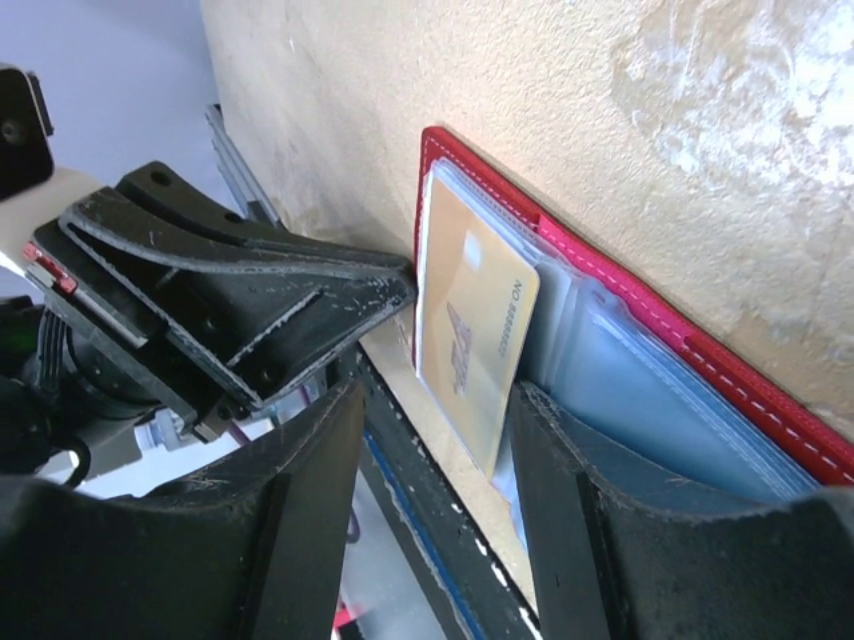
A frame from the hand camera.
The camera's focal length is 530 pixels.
Which way does the dark red card holder at (819,450) travel if it's shoved outward, away from the photo's middle, left or right?
=> right
To drag the dark red card holder at (819,450) toward the middle of the image, which side of it do you hold, left or right?
=> left
